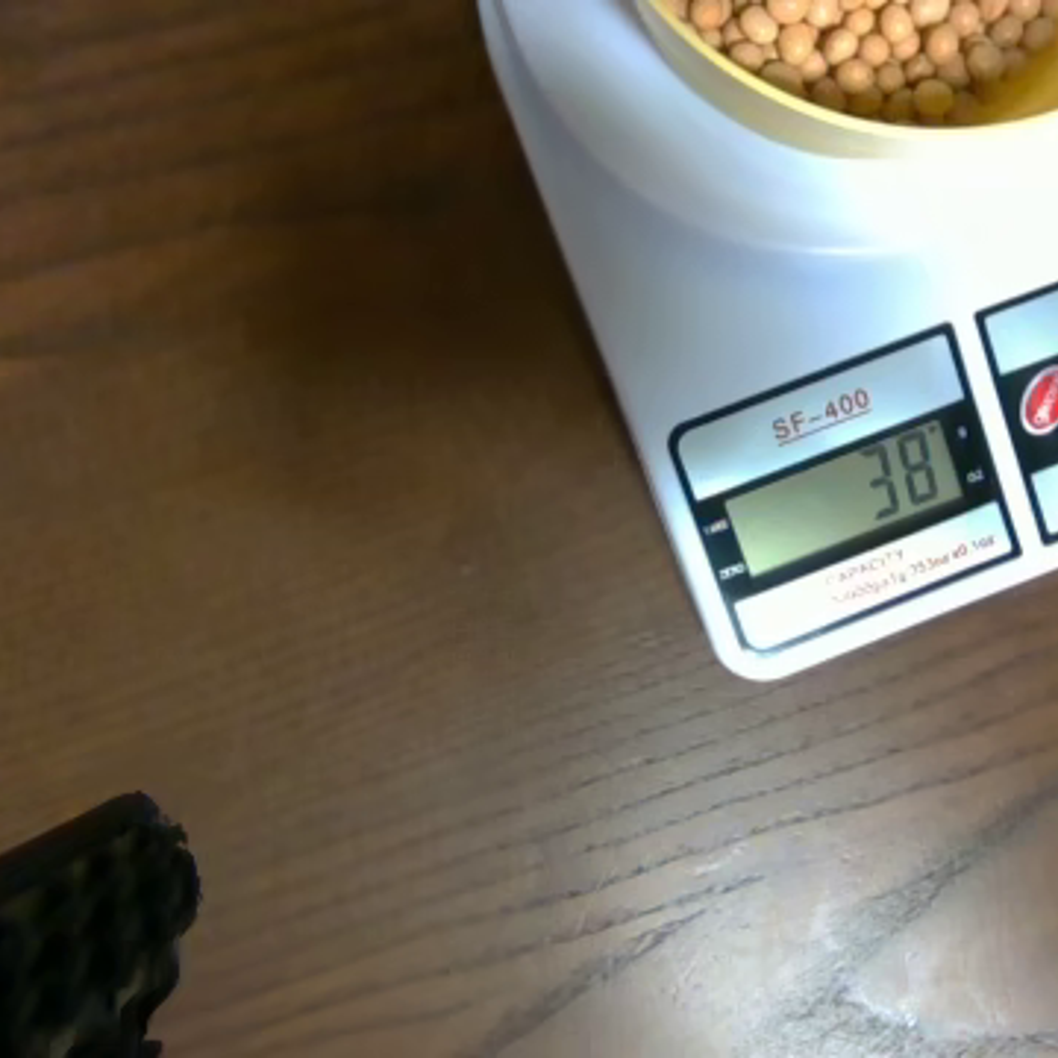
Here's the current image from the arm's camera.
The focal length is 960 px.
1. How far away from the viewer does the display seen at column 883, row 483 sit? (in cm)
Roughly 21.3 cm.
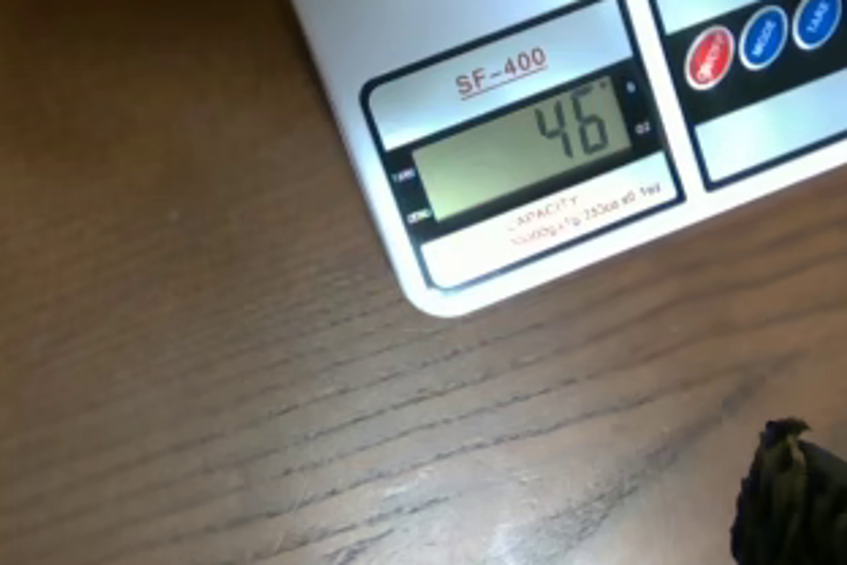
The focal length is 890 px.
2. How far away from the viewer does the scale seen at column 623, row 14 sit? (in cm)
Roughly 21.0 cm.
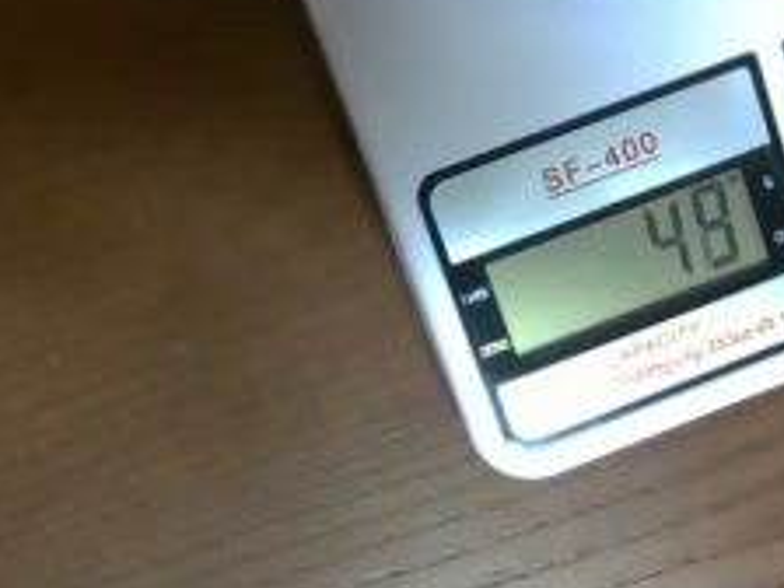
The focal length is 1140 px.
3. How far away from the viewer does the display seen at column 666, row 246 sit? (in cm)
Roughly 21.3 cm.
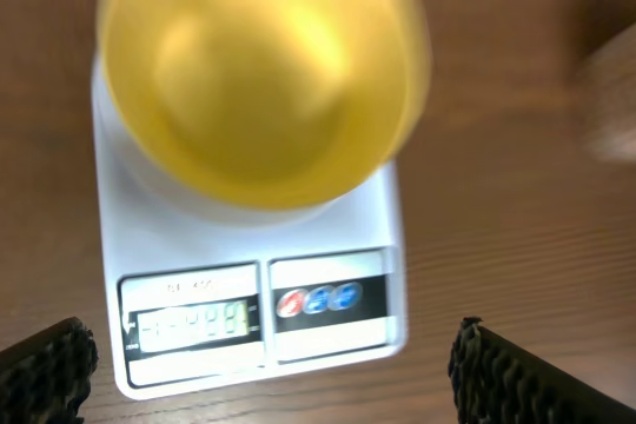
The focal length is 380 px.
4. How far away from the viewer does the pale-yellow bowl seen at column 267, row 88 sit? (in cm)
Roughly 17.9 cm.
